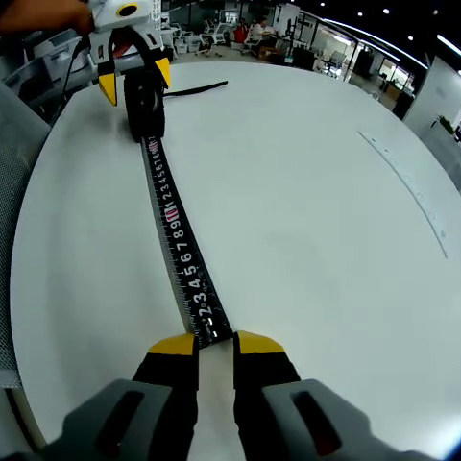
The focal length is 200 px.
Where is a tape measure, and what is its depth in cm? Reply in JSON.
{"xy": [202, 312], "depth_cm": 13.1}
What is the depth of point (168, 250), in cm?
15.3
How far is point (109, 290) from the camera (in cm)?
13.5
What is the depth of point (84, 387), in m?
0.096
